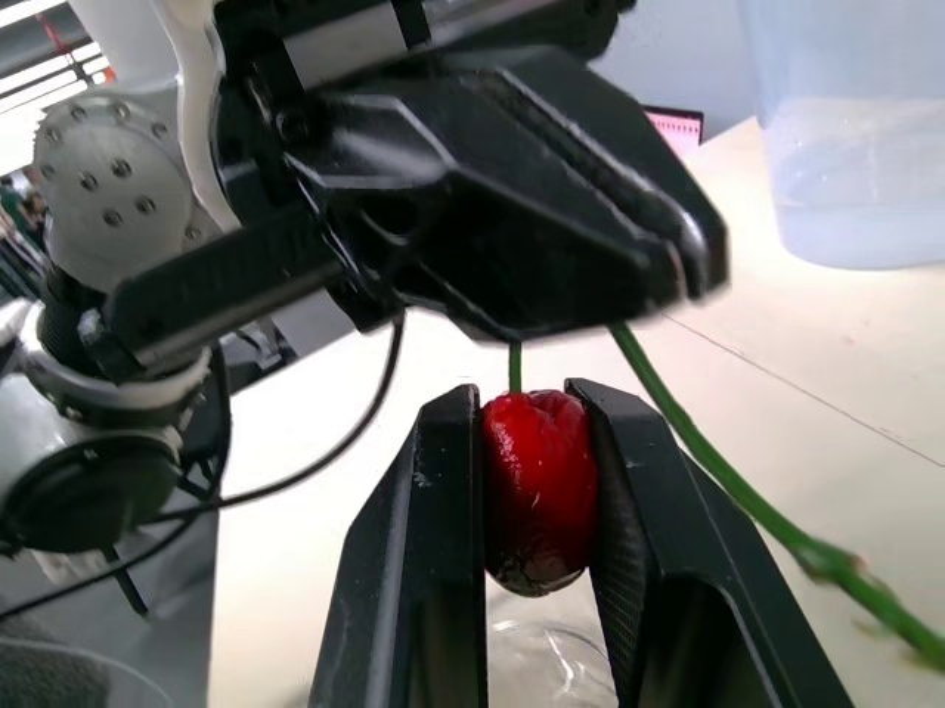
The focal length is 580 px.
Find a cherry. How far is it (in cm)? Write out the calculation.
Pixel: (541, 494)
Edges: (538, 391), (545, 593)
Size in the image = sqrt((545 - 538)^2 + (593 - 391)^2) = 202 px
Physical size ≈ 2.7 cm
Depth = focal length * physical size / size in the image = 580 * 2.7 / 202 = 7.8 cm
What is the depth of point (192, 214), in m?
0.181
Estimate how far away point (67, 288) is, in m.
0.190
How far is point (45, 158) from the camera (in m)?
0.156
